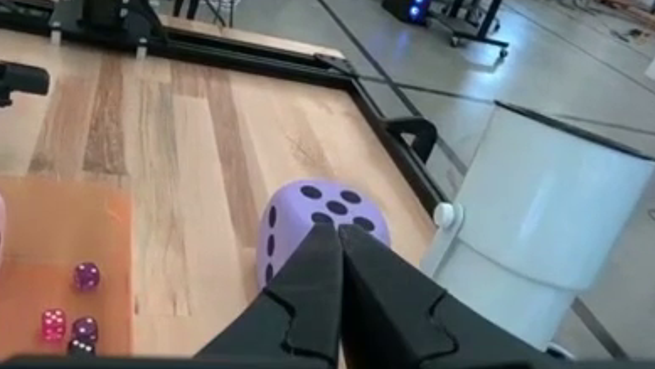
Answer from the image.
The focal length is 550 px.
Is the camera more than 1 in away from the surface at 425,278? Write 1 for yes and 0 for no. 1
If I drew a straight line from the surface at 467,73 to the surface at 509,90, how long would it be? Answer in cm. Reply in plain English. The estimated distance from the surface at 509,90 to the surface at 467,73 is 32.1 cm.
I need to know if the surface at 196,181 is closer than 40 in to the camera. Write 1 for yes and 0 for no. 1
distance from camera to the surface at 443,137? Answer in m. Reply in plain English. The estimated depth of the surface at 443,137 from the camera is 2.957 m.
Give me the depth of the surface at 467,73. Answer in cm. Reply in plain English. The distance from the camera to the surface at 467,73 is 410.4 cm.
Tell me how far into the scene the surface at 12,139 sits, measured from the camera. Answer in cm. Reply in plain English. From the lens, the surface at 12,139 is about 47.8 cm away.
